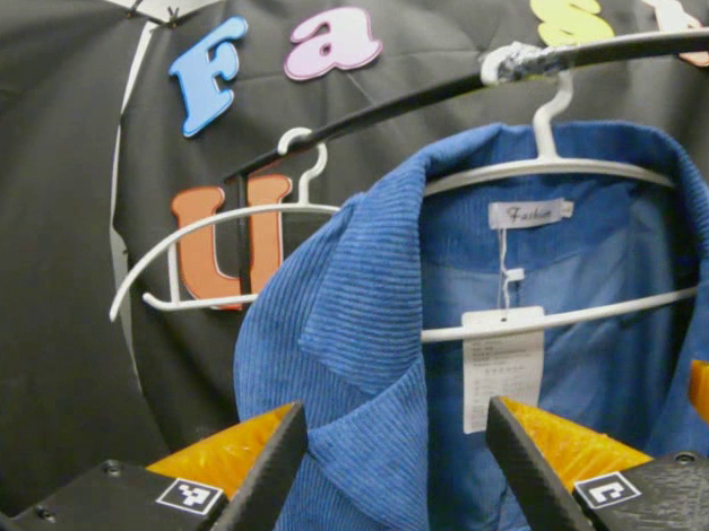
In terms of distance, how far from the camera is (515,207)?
0.173 metres

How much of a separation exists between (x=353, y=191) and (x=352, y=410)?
0.518 meters

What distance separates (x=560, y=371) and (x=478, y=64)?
24.82 inches

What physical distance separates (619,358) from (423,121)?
54.8cm

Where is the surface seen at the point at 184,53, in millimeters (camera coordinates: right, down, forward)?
(-467, -612, 715)

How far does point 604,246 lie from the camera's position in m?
0.167

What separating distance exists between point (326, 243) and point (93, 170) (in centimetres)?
83.2

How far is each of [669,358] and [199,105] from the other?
3.030ft

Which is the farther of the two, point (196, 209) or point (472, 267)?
point (196, 209)

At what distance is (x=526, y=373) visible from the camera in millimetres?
180

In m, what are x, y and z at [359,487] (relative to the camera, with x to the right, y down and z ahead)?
(-0.001, 0.113, 0.134)

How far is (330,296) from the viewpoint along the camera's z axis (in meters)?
0.157

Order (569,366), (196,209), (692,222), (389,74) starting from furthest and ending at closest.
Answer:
(196,209), (389,74), (569,366), (692,222)

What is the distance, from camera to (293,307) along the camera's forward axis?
0.171 metres

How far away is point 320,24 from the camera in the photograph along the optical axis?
0.636 meters

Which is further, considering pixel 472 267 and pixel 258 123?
pixel 258 123

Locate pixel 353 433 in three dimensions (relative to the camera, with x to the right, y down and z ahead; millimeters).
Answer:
(-2, 84, 144)

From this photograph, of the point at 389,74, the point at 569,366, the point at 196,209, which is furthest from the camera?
the point at 196,209

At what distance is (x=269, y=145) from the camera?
2.211 feet

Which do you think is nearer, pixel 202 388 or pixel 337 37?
pixel 337 37

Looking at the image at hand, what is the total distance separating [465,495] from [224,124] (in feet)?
2.652

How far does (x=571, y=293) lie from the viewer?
17.4cm

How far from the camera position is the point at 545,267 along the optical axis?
0.178 m
